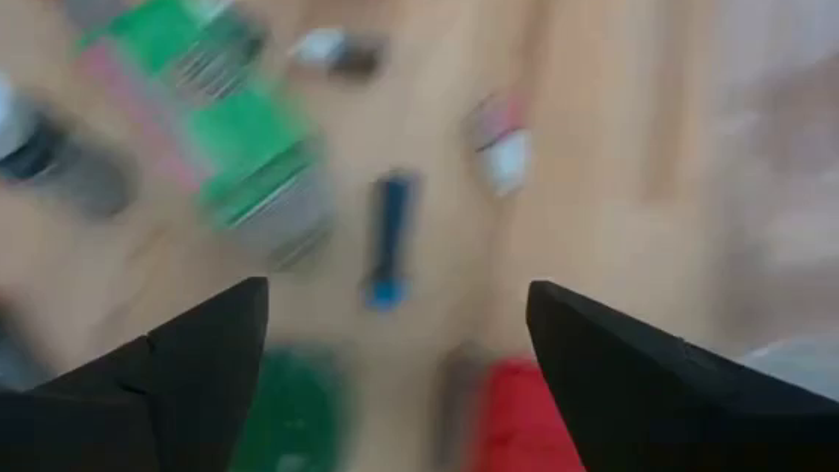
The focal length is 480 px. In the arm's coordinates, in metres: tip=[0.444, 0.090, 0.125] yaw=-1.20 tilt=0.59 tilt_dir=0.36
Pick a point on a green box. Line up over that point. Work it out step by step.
Green box: at (234, 139)
Going straight down, the gripper lands at: (382, 313)
Error right in the image ≈ -0.045 m
Error up in the image ≈ 0.042 m
Image right, in the arm's axes = (cos(yaw), sin(yaw)) = (cos(-1.20), sin(-1.20)) = (0.362, -0.932)
Image up, in the arm's axes = (-sin(yaw), cos(yaw)) = (0.932, 0.362)
Move = error right × image right + error up × image up = -0.045 × (0.362, -0.932) + 0.042 × (0.932, 0.362) = (0.023, 0.057) m
Goal = tip + move = (0.444, 0.090) + (0.023, 0.057) = (0.467, 0.147) m
Distance to move = √(0.023² + 0.057²) = 0.061 m
Lined up already (within 0.02 m)? 0.061 ≥ 0.02, so no
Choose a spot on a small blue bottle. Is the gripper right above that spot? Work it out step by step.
Small blue bottle: at (388, 243)
Going straight down, the gripper lands at: (382, 313)
Error right in the image ≈ 0.003 m
Error up in the image ≈ 0.035 m
Image right, in the arm's axes = (cos(yaw), sin(yaw)) = (cos(-1.20), sin(-1.20)) = (0.362, -0.932)
Image up, in the arm's axes = (-sin(yaw), cos(yaw)) = (0.932, 0.362)
Move = error right × image right + error up × image up = 0.003 × (0.362, -0.932) + 0.035 × (0.932, 0.362) = (0.034, 0.010) m
Goal = tip + move = (0.444, 0.090) + (0.034, 0.010) = (0.478, 0.100) m
Distance to move = √(0.034² + 0.010²) = 0.035 m
Lined up (within 0.02 m)? 0.035 ≥ 0.02, so no
